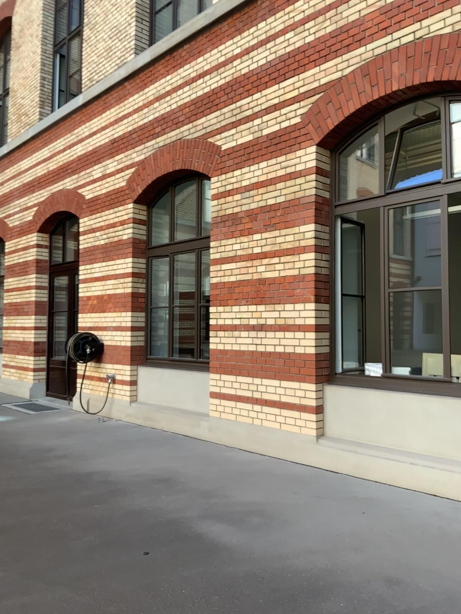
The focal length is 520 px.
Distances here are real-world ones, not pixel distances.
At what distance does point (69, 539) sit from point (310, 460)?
236 cm

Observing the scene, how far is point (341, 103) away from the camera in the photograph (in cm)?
491

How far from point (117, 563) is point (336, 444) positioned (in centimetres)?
248

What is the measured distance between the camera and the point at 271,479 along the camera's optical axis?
4484 mm

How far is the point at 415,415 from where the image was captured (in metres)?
4.38

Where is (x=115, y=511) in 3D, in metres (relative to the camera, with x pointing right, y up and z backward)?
(-0.85, -1.51, -3.78)

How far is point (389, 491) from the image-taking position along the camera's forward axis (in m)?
4.11

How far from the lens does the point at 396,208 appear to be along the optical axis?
4730 mm

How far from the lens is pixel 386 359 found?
15.7 feet

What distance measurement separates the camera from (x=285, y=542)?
10.6 ft

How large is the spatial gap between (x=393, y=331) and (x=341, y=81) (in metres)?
2.44

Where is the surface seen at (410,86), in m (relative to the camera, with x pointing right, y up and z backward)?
(1.51, 1.85, -4.37)

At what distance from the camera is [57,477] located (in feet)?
14.9

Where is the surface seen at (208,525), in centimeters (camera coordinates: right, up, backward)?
(-15, -150, -352)

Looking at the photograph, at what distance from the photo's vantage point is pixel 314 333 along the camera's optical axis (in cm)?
496

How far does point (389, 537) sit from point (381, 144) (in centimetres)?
350

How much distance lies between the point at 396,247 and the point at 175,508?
2.94 metres
